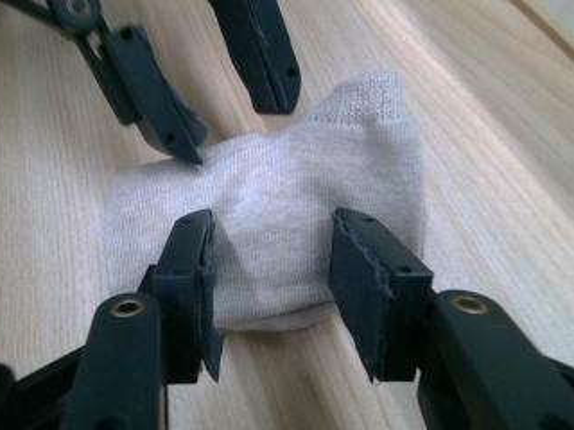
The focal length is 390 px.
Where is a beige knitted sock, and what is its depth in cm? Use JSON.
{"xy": [273, 181], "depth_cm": 10.3}
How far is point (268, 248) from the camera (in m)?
0.102
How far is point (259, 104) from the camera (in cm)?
13.1
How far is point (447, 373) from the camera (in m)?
0.060
